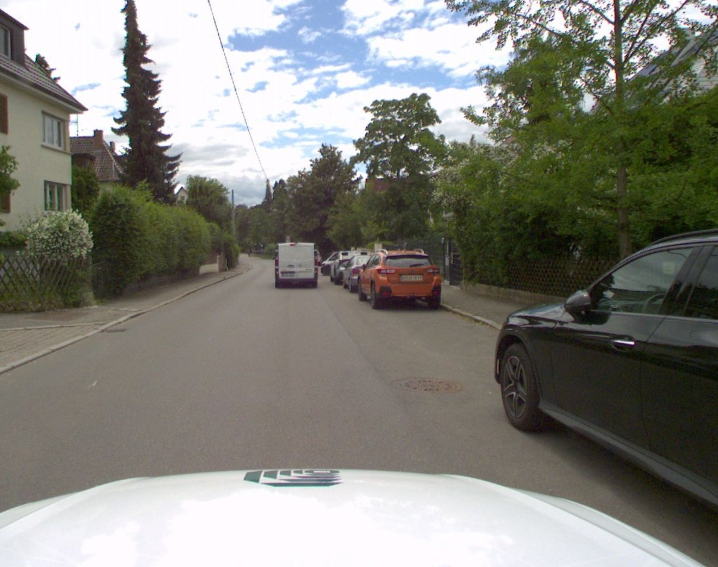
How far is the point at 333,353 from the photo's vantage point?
875 cm

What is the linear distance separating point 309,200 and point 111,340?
63.2m

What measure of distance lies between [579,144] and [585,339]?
7.62m

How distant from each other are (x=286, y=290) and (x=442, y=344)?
14.5m

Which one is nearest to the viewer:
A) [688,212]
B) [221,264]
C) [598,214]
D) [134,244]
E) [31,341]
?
[31,341]

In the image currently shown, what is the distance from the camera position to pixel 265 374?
7.30m

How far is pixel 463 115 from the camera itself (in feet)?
44.3

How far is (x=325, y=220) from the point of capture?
74.3 m

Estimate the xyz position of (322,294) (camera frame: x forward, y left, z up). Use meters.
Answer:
(20.87, 1.43, -0.37)

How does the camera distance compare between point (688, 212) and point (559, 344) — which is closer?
point (559, 344)

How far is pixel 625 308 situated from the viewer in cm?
396

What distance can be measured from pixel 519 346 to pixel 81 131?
49025 mm

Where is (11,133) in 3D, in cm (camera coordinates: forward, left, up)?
(1894, 1230, 520)

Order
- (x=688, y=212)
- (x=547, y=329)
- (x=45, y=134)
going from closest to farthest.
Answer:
1. (x=547, y=329)
2. (x=688, y=212)
3. (x=45, y=134)

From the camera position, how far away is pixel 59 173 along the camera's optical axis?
22.5 meters

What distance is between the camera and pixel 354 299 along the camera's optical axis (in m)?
18.9

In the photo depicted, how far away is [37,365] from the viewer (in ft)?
26.7

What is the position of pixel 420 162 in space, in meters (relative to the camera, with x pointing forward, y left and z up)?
(40.50, -3.95, 8.20)

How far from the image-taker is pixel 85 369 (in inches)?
310

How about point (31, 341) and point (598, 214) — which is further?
point (598, 214)

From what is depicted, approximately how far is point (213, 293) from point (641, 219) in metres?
15.2

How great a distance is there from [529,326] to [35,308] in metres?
12.5

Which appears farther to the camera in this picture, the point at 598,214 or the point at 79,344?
the point at 598,214
